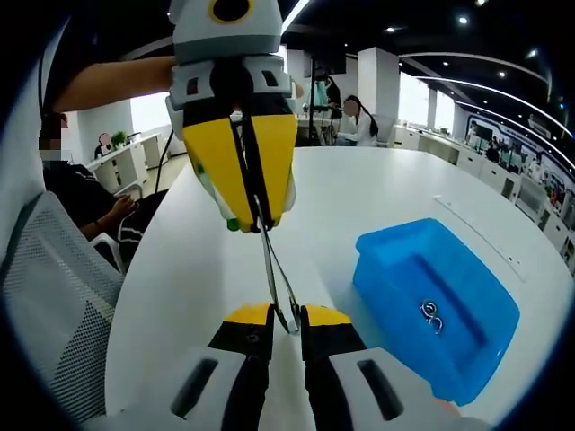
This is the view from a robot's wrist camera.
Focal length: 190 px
1. Looking at this photo, what's the depth of pixel column 335, row 251? Reply in plain English.
Its depth is about 21.5 cm.
2. Can you tell how far pixel column 275, row 220 is from the camera? Reply in plain English.
Estimated at 6.9 cm.
3. the depth at pixel column 400, row 153? Reply in plain English.
It's roughly 67.0 cm from the lens.
4. Quick one: depth of pixel column 349, row 86? Reply in plain English.
341.2 cm or so.
5. Tell me how far into the scene pixel column 361, row 130 sits, measured from the camera. Reply in plain English.
About 181.3 cm.
6. Checking: how far is pixel column 396, row 316 from my camera right now? Reply in plain English.
I'd estimate 11.1 cm.
7. Find the distance between pixel column 293, row 333 and the camera. Reply in plain English.
It's roughly 13.5 cm from the lens.
